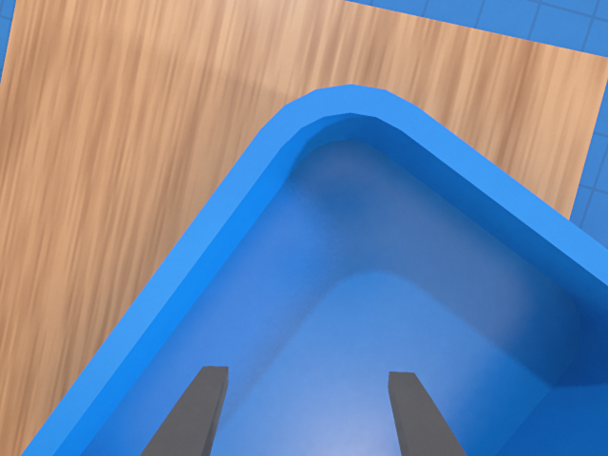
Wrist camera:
The depth of the bin at (357, 296) is 211 mm.
The depth of the spot at (306, 293) is 212 mm.
The depth of the spot at (412, 284) is 209 mm.
The depth of the spot at (316, 361) is 213 mm.
The depth of the spot at (180, 336) is 216 mm.
The depth of the spot at (179, 338) is 217 mm.
